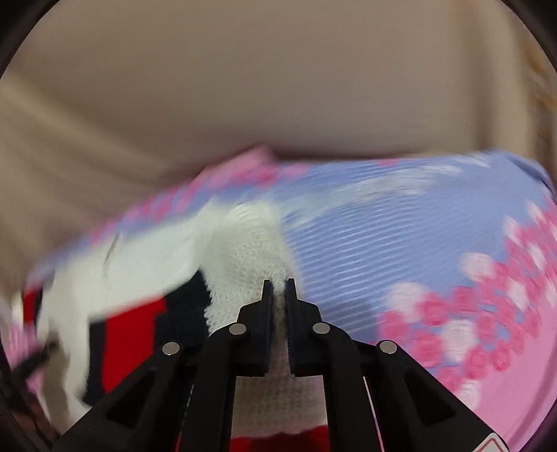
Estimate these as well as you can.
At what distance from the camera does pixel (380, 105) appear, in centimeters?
~23.5 cm
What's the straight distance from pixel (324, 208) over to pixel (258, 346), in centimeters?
~20.0 cm
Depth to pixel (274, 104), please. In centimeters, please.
~23.7 cm
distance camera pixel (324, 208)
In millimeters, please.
~251 mm
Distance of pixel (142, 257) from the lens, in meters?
~0.252 m
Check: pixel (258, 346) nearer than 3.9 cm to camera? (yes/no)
no
